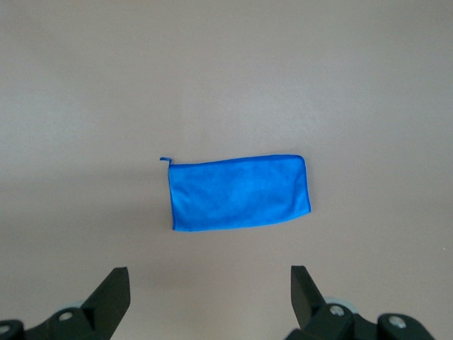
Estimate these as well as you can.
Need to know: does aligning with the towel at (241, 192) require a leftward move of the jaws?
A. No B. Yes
A. No
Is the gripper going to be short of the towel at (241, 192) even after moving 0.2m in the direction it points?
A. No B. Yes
B. Yes
